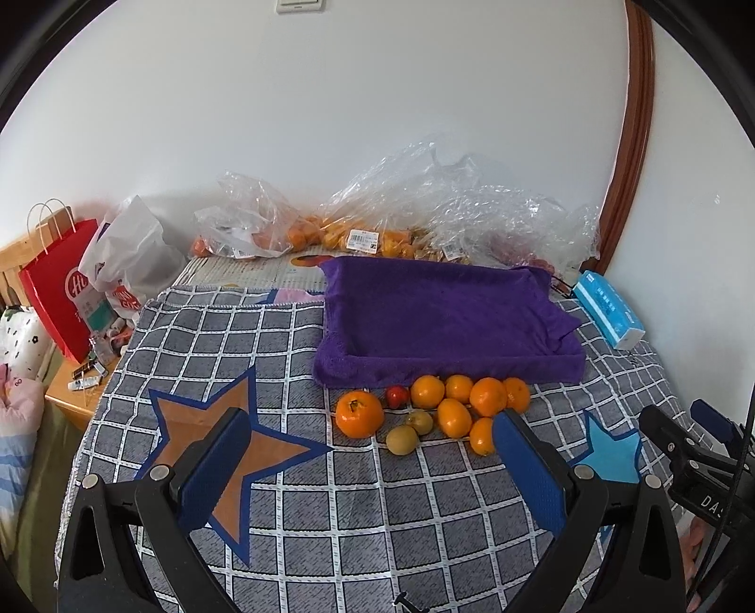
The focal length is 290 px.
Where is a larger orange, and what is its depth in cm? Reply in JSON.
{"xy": [358, 414], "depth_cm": 23.5}
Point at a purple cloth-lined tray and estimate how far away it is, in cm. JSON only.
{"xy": [443, 306], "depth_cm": 40.5}
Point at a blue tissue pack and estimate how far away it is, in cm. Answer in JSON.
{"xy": [609, 306], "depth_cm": 38.4}
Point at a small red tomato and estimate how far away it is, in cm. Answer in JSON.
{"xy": [397, 395], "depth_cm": 27.0}
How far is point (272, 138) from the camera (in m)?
0.435
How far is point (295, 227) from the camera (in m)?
0.489
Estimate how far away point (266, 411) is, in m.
0.254
